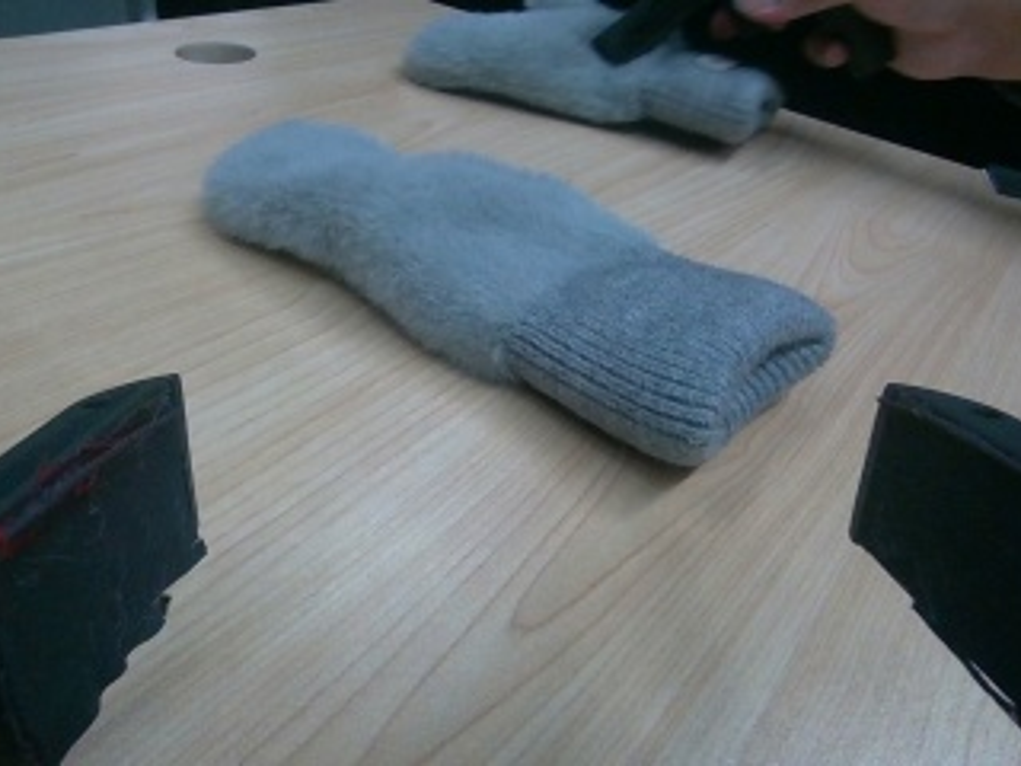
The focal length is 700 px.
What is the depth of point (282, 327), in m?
0.222
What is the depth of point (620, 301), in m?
0.191
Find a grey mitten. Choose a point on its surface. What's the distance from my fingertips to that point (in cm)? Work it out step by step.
Where the fingertips would meet: pixel (518, 429), depth ≈ 11.4 cm
Grey mitten: pixel (528, 285), depth ≈ 20.6 cm
Forward = object depth - fingertip depth = 20.6 - 11.4 = 9.2 cm
Right of the fingertips ≈ 1.1 cm
Down from the fingertips ≈ -3.7 cm
Total distance = √(forward² + right² + down²) = √(9.2² + 1.1² + (-3.7)²) = 10.0 cm
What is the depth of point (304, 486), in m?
0.171
